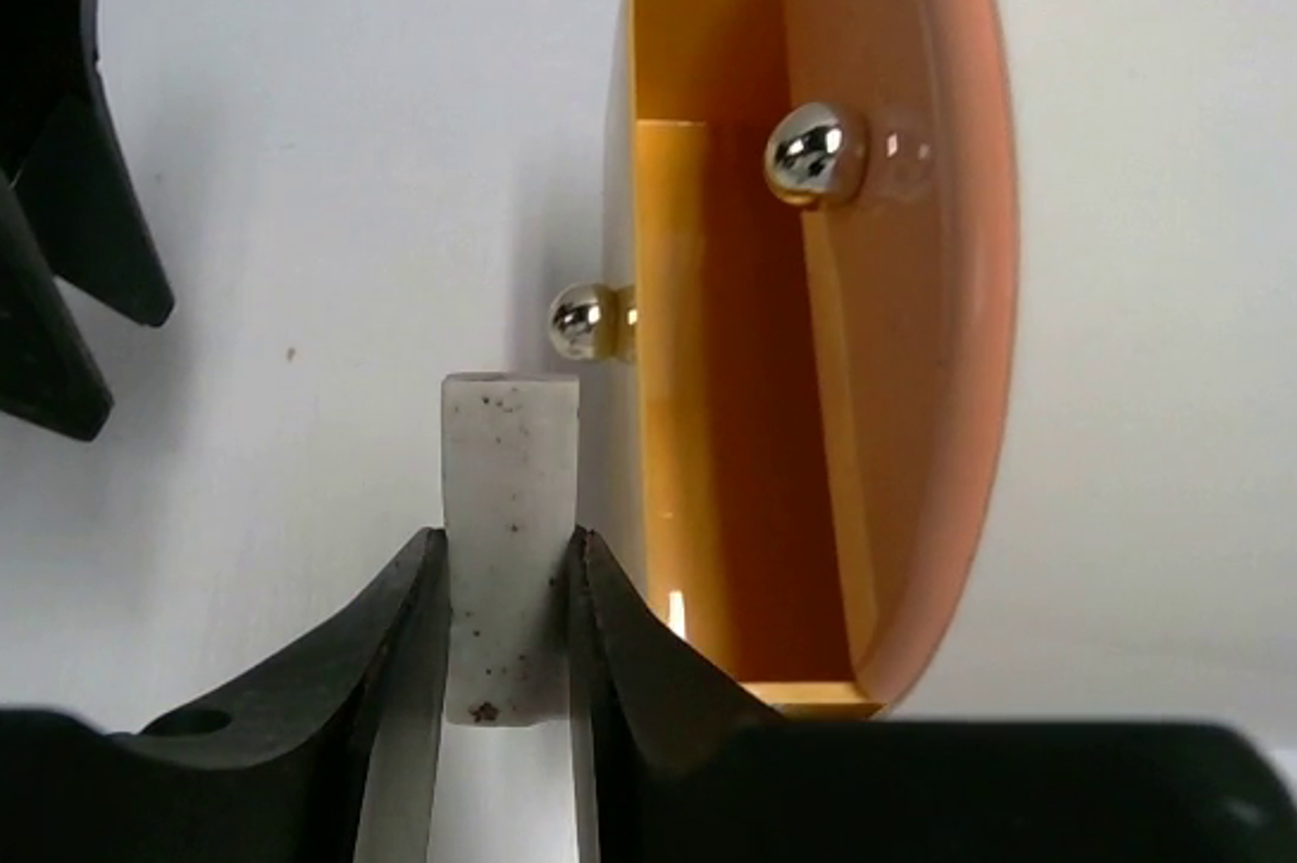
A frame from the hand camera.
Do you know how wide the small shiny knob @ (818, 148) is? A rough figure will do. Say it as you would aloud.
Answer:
Two centimetres.
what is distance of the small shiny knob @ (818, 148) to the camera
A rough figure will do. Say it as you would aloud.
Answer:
Nineteen centimetres.
